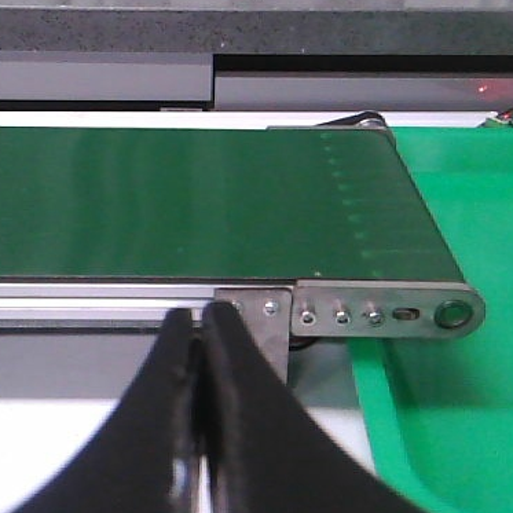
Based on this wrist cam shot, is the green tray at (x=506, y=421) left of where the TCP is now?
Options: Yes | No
No

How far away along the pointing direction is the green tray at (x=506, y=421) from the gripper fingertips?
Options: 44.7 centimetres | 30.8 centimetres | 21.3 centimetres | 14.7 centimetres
14.7 centimetres

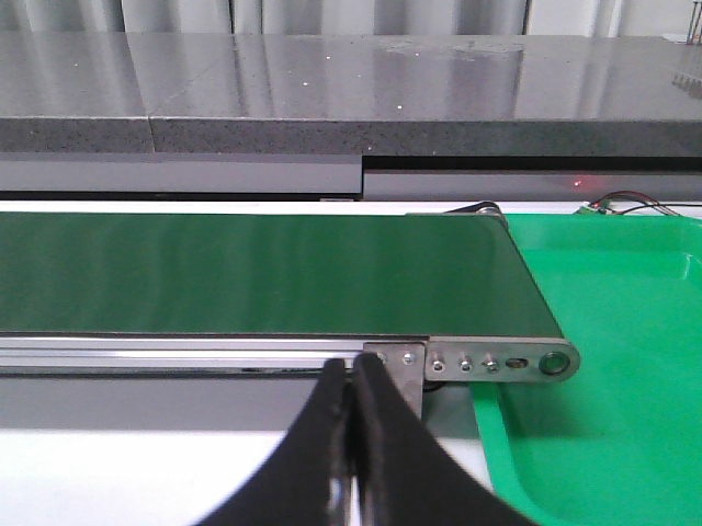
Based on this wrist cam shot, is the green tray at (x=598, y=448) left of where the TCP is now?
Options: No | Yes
No

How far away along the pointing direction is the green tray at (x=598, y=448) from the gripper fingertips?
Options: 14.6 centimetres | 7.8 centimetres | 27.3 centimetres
14.6 centimetres

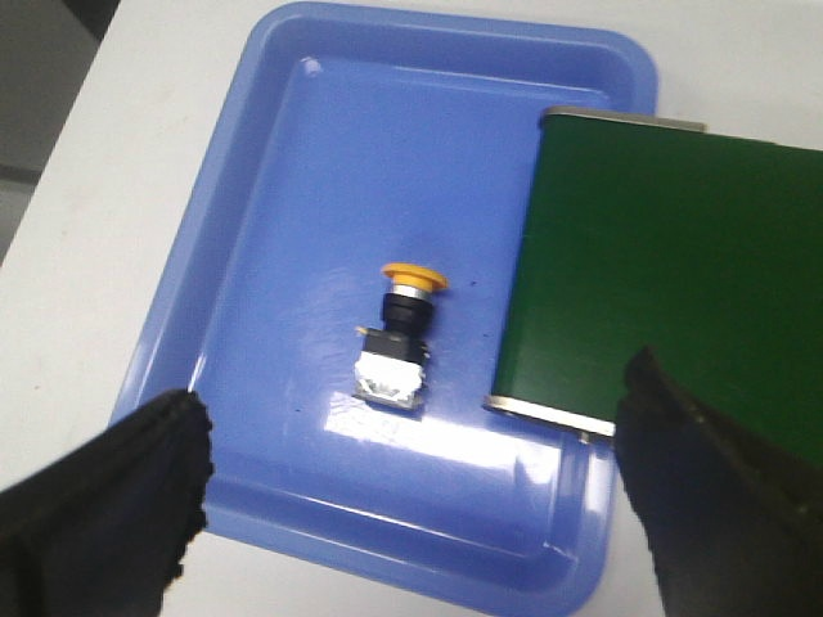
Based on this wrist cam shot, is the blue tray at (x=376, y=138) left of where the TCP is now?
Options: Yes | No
Yes

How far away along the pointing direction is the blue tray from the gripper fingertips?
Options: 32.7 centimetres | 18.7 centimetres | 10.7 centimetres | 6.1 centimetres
32.7 centimetres

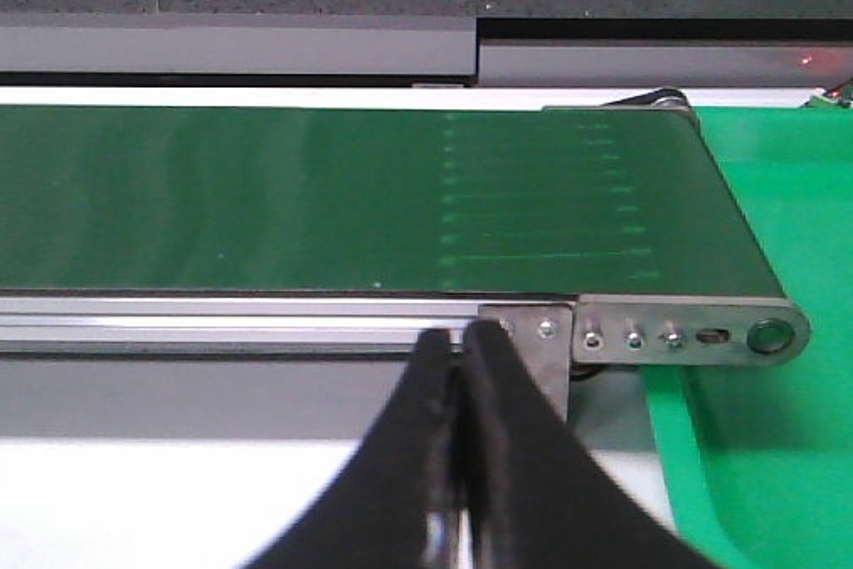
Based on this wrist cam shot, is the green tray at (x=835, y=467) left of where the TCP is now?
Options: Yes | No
No

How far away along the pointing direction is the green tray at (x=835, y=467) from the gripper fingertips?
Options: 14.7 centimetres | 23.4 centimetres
14.7 centimetres

